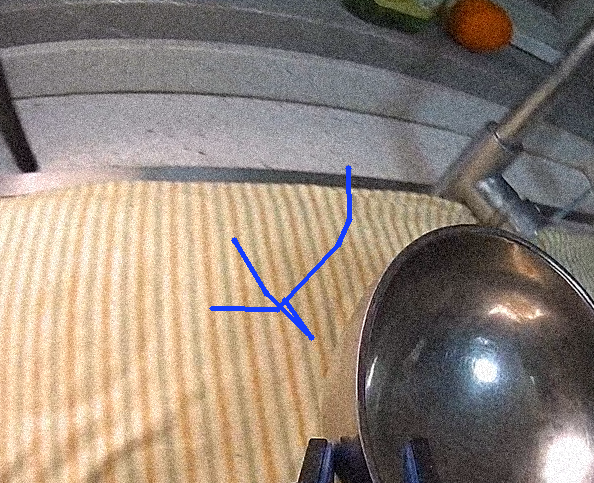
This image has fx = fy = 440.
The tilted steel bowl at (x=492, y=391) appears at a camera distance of 16 cm.
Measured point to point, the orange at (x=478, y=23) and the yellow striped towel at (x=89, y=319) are 44 cm apart.
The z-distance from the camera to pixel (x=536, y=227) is 30 cm.
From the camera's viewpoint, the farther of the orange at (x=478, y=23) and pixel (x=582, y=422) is the orange at (x=478, y=23).
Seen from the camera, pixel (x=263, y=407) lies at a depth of 20 cm.
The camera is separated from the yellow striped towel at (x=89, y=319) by 21 cm.
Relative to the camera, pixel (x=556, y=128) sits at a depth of 49 cm.
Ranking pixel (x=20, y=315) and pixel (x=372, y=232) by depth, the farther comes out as pixel (x=372, y=232).
